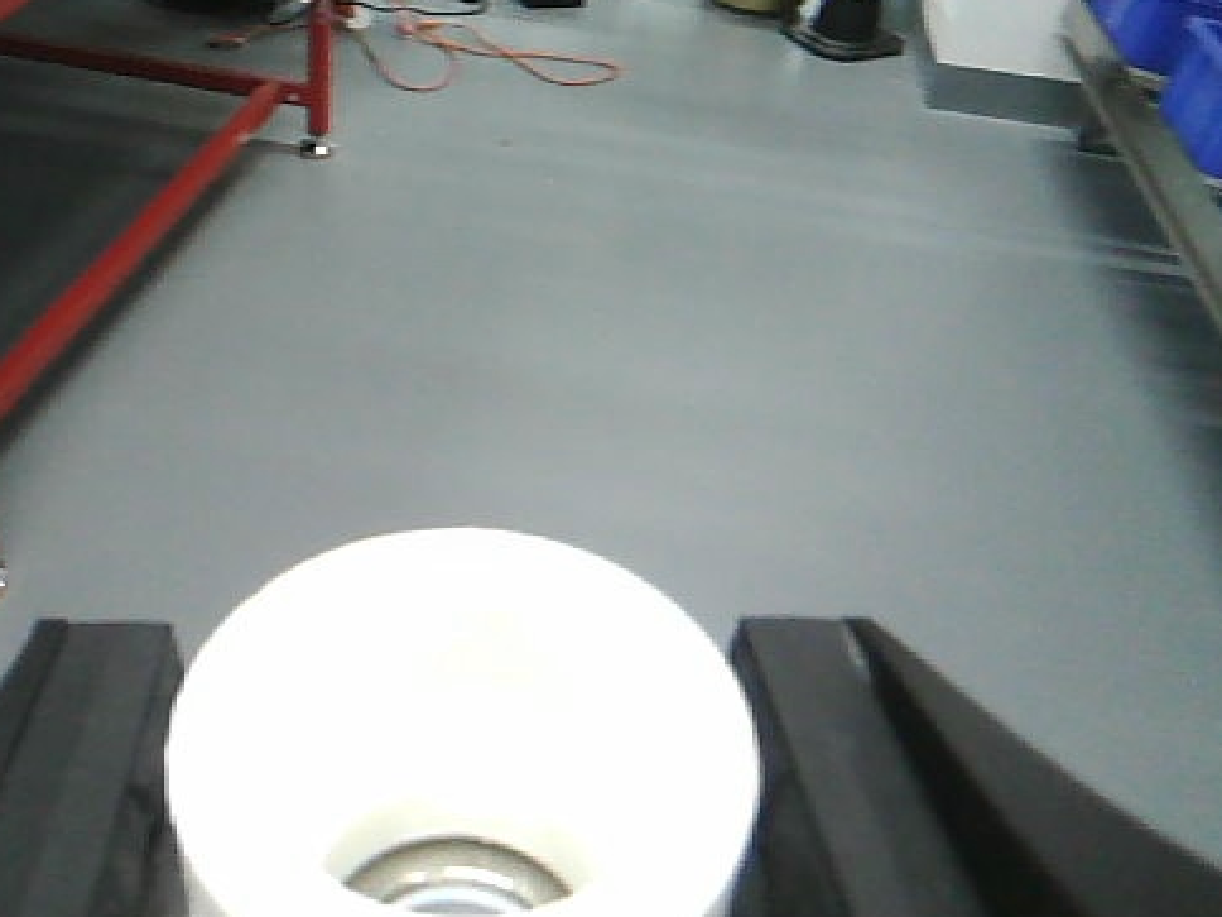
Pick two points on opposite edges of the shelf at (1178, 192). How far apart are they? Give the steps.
Real size ~ 10.2 cm
Edge pixels: (1150, 208), (1205, 177)
Apparent size = sqrt((1205 - 1150)**2 + (208 - 177)**2) = 63 px
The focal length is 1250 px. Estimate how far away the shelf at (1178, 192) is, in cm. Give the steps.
Distance = focal length * real size / apparent size = 1250 * 10.2 / 63 = 202.4 cm
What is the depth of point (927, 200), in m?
2.621
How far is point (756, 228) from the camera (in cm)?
248.6
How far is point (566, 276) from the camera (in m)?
2.308
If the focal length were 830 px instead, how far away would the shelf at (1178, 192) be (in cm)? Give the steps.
Distance = focal length * real size / apparent size = 830 * 10.2 / 63 = 134.4 cm
